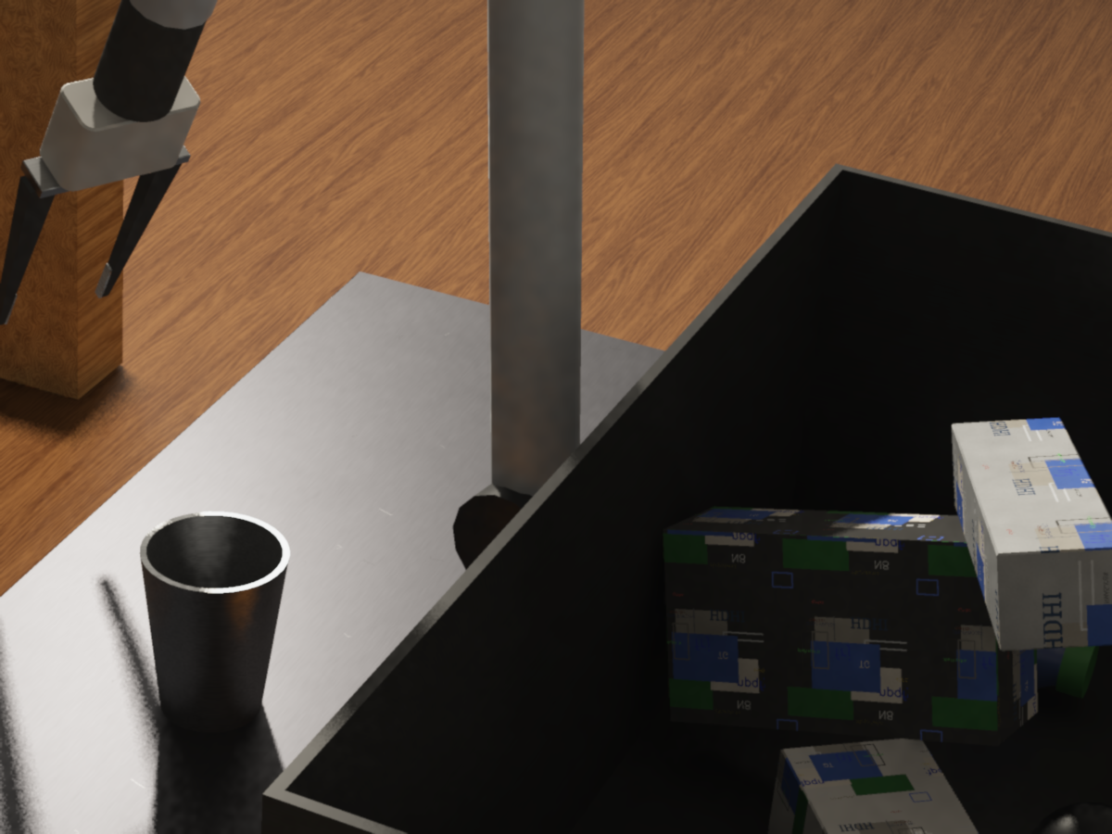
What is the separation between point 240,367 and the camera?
2971mm

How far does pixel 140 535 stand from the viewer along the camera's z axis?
1.419 meters

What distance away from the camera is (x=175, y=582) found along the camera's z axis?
1228mm

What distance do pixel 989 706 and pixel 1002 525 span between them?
148mm

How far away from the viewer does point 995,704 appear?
3.844ft

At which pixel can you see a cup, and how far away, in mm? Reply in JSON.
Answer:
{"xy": [212, 625], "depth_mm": 1235}

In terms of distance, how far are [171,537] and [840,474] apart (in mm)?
378

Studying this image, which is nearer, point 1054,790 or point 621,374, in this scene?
point 1054,790

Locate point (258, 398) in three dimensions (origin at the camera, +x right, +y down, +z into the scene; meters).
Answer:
(-0.173, -0.010, 1.556)

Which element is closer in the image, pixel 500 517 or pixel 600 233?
pixel 500 517

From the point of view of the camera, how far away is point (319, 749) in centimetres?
90.9

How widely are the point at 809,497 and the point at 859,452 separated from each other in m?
0.043

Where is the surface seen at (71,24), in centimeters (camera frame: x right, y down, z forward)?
(-48.1, -39.0, 266.2)

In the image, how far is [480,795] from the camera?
1.088 metres

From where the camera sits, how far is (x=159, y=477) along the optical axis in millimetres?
1471

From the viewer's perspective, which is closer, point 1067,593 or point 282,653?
point 1067,593

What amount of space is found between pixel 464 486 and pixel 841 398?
218 mm

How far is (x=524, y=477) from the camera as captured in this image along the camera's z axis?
1.255 m
